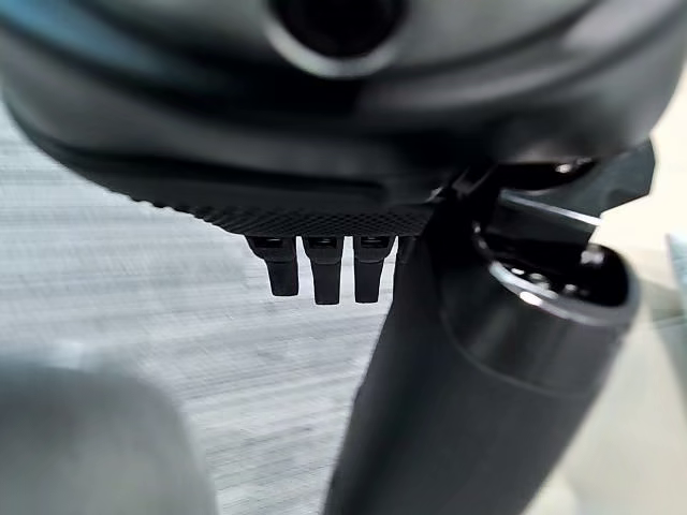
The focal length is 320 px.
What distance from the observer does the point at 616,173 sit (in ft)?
0.195

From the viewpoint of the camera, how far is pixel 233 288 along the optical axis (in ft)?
1.928

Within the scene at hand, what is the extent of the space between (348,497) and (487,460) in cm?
4.2

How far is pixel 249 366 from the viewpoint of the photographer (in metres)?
0.578

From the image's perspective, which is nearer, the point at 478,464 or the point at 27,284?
the point at 478,464

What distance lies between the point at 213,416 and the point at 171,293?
0.220 m

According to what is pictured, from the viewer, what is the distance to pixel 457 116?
0.049 m

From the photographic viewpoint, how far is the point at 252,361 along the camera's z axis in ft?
1.908

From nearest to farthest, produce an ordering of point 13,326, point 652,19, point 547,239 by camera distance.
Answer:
point 652,19, point 547,239, point 13,326

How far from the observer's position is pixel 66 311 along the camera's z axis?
50.3 centimetres

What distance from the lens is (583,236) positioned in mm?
61

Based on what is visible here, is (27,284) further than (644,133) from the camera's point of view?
Yes

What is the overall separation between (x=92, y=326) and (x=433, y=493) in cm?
61.7

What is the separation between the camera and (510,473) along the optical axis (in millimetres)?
66

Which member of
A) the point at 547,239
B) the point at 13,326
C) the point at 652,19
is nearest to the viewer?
the point at 652,19

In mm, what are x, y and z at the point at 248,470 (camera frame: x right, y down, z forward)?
(-188, 341, 555)

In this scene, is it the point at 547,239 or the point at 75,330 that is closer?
the point at 547,239

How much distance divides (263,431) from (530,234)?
0.620 meters

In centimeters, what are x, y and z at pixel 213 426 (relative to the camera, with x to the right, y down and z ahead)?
(-24.5, 26.2, 54.6)

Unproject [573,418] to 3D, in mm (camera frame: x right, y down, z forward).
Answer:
(41, 28, 62)

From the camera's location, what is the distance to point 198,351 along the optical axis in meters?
0.554

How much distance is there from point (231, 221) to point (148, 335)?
559 millimetres
